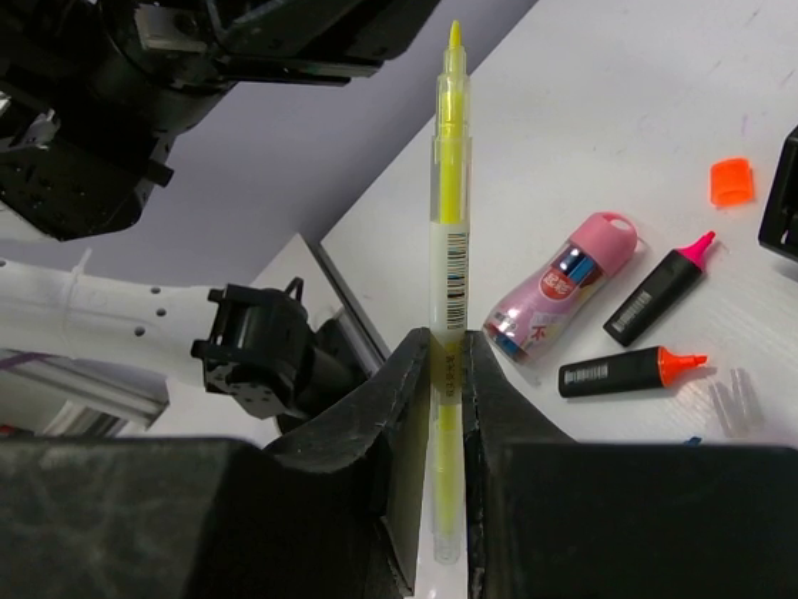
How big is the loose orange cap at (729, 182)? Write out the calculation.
Physical size ≈ 3.5 cm
Endpoints: (728, 159), (732, 207)
Apparent size = √((732 - 728)² + (207 - 159)²) = 48 px
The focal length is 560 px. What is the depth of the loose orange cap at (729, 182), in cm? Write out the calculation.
Distance from the camera = focal length × physical size / apparent size = 560 × 3.5 / 48 = 40.8 cm
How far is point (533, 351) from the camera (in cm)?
40.4
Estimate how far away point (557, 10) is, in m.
0.655
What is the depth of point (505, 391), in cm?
10.0
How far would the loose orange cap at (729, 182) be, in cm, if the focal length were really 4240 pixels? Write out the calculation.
Distance from the camera = focal length × physical size / apparent size = 4240 × 3.5 / 48 = 309.2 cm
